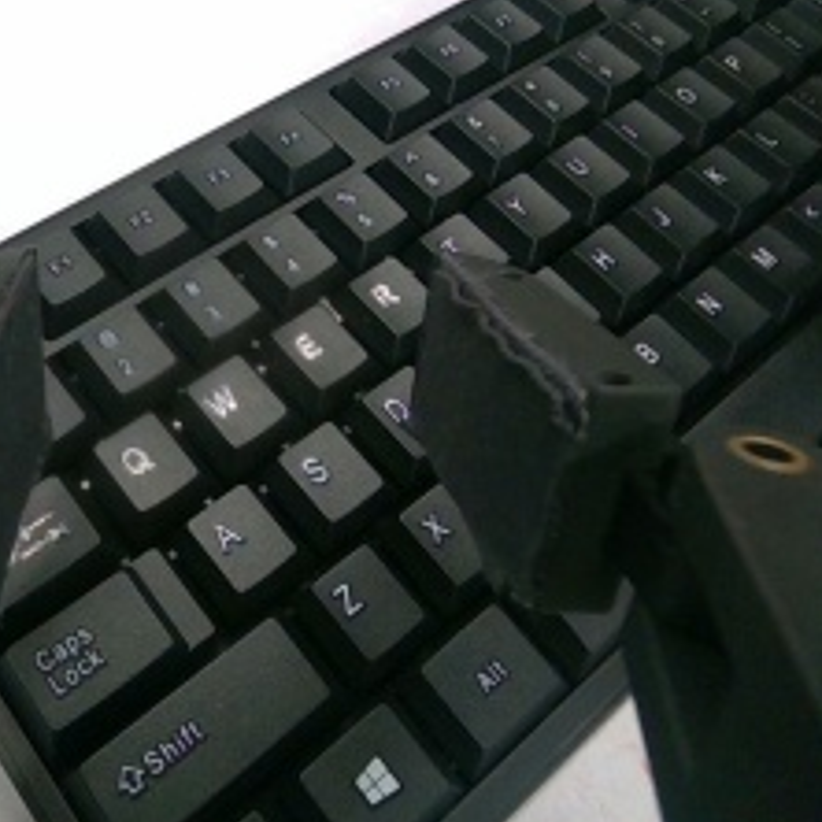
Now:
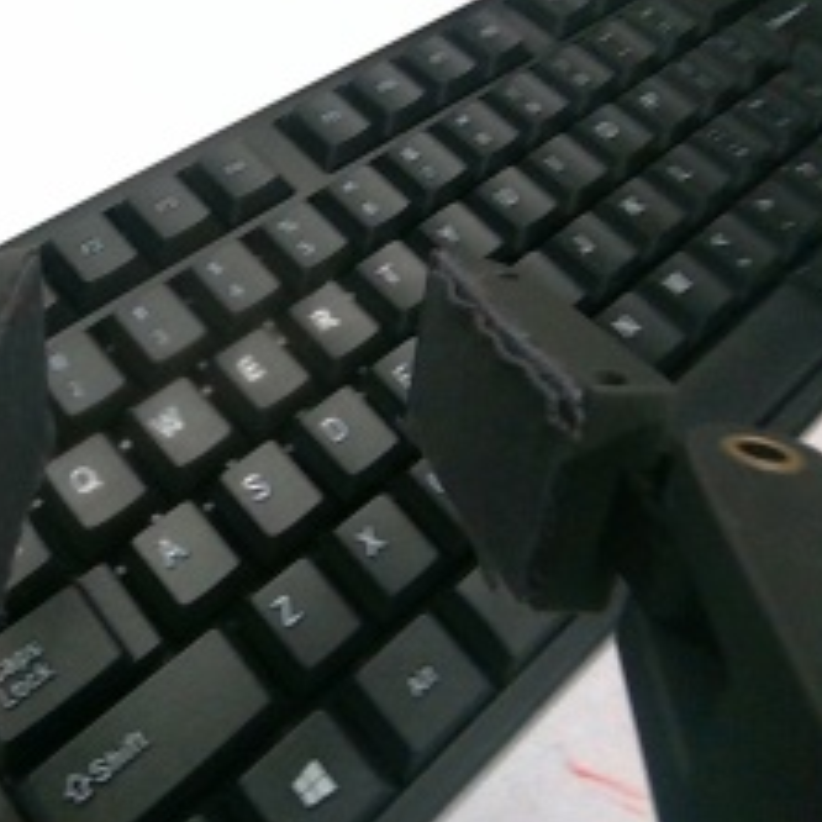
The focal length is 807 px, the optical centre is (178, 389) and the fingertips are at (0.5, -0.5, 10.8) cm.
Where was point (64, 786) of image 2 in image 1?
[117, 778]
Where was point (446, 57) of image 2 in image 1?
[512, 19]
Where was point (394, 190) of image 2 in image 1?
[456, 161]
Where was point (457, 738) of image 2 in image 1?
[528, 736]
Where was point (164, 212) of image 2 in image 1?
[217, 183]
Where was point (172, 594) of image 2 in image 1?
[228, 580]
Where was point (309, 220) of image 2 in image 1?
[368, 192]
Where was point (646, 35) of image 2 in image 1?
out of view
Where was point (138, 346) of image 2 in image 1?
[191, 322]
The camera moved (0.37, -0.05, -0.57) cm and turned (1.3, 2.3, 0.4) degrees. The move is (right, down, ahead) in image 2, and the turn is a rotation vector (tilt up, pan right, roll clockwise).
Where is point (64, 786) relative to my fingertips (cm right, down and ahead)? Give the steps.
Same point in image 1: (117, 778)
Lens distortion: small
With the camera's turn undone = (117, 778) rotated by (-1.3, -2.3, -0.4) degrees = (86, 803)
Shift in x = 86 - 64 = 22 px
Pixels from centre = 86 - 178 = -92 px
Depth = (focal length × move right - pixels from centre × move ahead) / shift = (807 × 0.37 - (-92) × (-0.57)) / 22 = (298.59 - 52.44) / 22 = 246.15 / 22 = 11.2 cm
Right of the camera = (x - centre x) × depth / focal length = (64 - 178) × 11.2 / 807 = -1.6 cm
Down from the camera = (y - centre y) × depth / focal length = (786 - 389) × 11.2 / 807 = 5.5 cm
From the fingertips = (right, down, depth) - fingertips = (-1.6, 5.5, 11.2) - (0.5, -0.5, 10.8) = (-2.1, 6.0, 0.4) cm
Between the fingers? no
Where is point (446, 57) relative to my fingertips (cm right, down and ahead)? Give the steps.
Same point in image 1: (512, 19)
Lens distortion: small
With the camera's turn undone = (512, 19) rotated by (-1.3, -2.3, -0.4) degrees = (469, 44)
Shift in x = 469 - 446 = 23 px
Pixels from centre = 469 - 178 = 291 px
Depth = (focal length × move right - pixels from centre × move ahead) / shift = (807 × 0.37 - 291 × (-0.57)) / 23 = (298.59 - (-165.87)) / 23 = 464.46 / 23 = 20.2 cm
Right of the camera = (x - centre x) × depth / focal length = (446 - 178) × 20.2 / 807 = 6.7 cm
Down from the camera = (y - centre y) × depth / focal length = (57 - 389) × 20.2 / 807 = -8.3 cm
From the fingertips = (right, down, depth) - fingertips = (6.7, -8.3, 20.2) - (0.5, -0.5, 10.8) = (6.2, -7.8, 9.4) cm
Between the fingers? no
